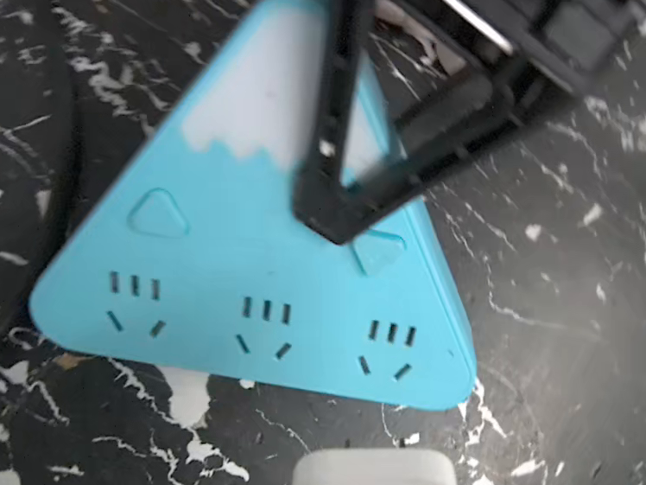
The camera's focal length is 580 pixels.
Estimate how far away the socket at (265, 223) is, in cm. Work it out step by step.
True size ≈ 12.6 cm
Edges: (154, 135), (473, 388)
Apparent size = √((473 − 154)² + (388 − 135)²) = 407 px
Distance from the camera = focal length × true size ÷ apparent size = 580 × 12.6 ÷ 407 = 18.0 cm
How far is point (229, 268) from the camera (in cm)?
18.0
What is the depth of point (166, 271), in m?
0.182
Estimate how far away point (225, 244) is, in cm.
17.6
